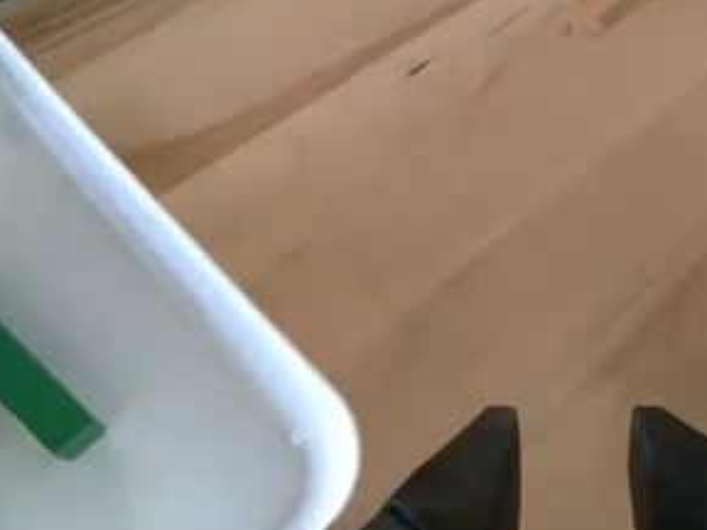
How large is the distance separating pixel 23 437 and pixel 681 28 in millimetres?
322

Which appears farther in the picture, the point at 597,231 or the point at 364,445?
the point at 597,231

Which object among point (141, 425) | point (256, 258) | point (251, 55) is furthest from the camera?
point (251, 55)

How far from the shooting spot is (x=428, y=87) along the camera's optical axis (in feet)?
1.104

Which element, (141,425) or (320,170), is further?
(320,170)

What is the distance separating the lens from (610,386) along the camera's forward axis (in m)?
0.300

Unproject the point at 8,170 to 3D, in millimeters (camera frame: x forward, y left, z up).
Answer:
(305, 116, 32)

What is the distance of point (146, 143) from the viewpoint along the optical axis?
0.315 meters

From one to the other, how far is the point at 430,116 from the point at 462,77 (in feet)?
0.082

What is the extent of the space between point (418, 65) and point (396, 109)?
0.024 meters

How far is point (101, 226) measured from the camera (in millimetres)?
300

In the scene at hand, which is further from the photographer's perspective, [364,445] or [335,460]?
[364,445]

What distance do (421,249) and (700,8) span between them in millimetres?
194

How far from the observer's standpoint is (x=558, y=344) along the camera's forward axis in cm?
30.4

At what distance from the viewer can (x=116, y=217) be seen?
28.1cm

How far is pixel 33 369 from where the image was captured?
0.268m

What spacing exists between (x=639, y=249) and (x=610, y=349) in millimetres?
48

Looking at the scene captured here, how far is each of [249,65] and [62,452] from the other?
159 mm

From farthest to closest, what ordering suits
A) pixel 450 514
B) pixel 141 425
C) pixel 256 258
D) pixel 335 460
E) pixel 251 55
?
pixel 251 55
pixel 256 258
pixel 141 425
pixel 335 460
pixel 450 514

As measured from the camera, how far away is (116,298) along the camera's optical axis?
0.960 feet

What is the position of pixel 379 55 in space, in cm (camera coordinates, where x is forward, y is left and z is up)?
(33.9, -1.2, 8.7)

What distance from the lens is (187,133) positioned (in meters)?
0.318

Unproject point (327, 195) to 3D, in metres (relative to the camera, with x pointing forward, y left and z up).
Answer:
(0.315, 0.008, 0.027)
